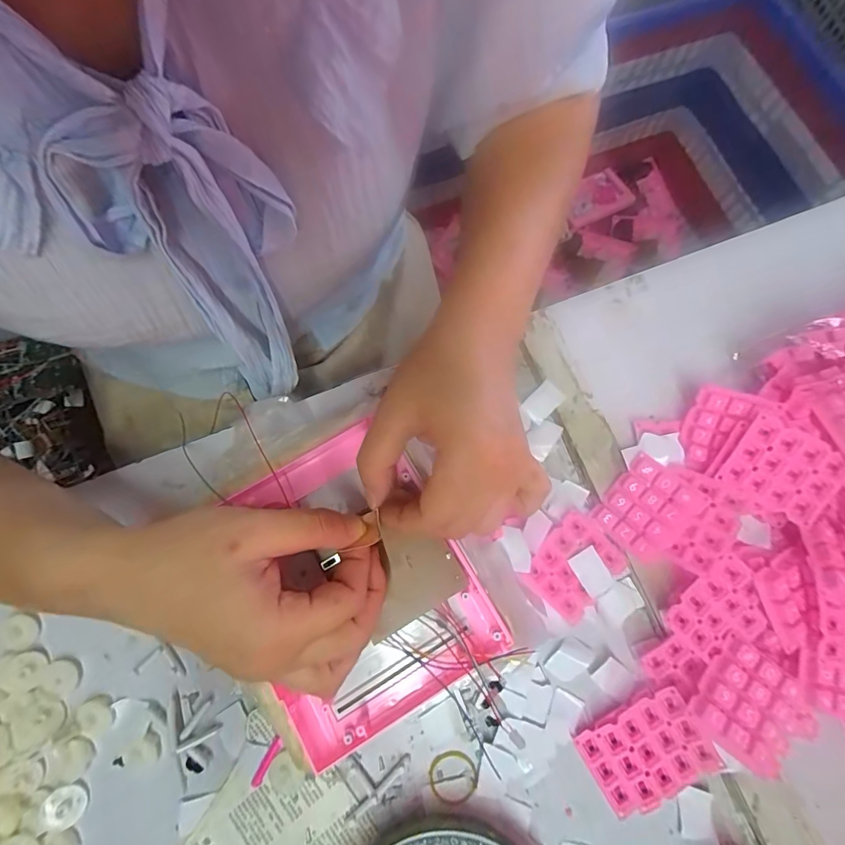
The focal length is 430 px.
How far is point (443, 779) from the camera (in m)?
0.269
